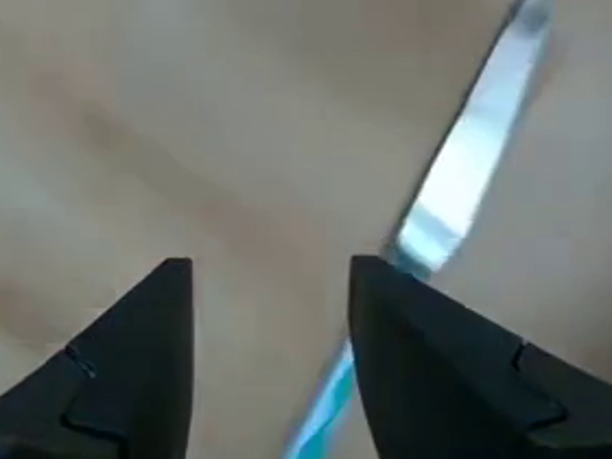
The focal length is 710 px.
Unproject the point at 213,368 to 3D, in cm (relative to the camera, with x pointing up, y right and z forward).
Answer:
(-4.4, -3.1, 23.2)

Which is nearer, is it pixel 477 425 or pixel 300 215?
pixel 477 425

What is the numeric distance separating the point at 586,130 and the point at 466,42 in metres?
0.041

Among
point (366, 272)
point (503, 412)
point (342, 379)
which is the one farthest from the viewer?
point (342, 379)

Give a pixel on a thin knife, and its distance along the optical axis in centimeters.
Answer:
(462, 178), 20.6 centimeters

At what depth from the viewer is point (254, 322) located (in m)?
0.225

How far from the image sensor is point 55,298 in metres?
0.222

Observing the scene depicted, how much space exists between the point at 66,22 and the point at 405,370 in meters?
0.147

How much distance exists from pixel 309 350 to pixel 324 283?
24mm

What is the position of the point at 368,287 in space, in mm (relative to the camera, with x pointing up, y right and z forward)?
(-8, 8, 99)

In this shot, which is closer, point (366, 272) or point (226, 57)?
point (366, 272)

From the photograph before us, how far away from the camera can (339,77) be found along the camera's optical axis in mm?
195

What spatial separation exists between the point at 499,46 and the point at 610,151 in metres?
0.043

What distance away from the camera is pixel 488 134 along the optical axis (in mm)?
202

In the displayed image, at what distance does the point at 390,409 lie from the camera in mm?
93

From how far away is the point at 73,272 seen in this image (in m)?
0.218

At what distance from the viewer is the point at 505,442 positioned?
6.7 centimetres

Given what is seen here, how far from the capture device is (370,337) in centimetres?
9.9
